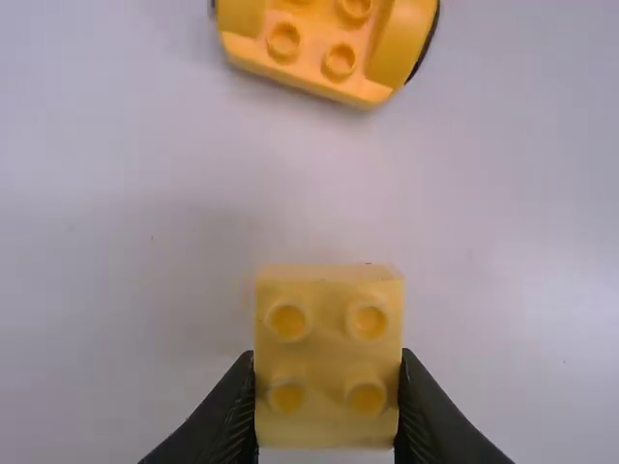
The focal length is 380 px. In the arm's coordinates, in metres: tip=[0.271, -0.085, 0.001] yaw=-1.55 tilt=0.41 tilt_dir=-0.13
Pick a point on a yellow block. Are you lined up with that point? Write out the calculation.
Yellow block: at (328, 333)
Where the gripper would land: (319, 372)
Gap right in the picture: about 0.001 m
Gap up in the picture: about 0.015 m
Picture right, in the arm's axes = (cos(yaw), sin(yaw)) = (cos(-1.55), sin(-1.55)) = (0.021, -1.000)
Picture up, in the arm's axes = (-sin(yaw), cos(yaw)) = (1.000, 0.021)
Move = gap right * picture right + gap up * picture up = 0.001 * (0.021, -1.000) + 0.015 * (1.000, 0.021) = (0.015, -0.001) m
New position = tip + move = (0.271, -0.085) + (0.015, -0.001) = (0.286, -0.086) m
Distance to move = sqrt(0.015^2 + (-0.001)^2) = 0.015 m
Lined up (within 0.02 m)? 0.015 < 0.02, so yes
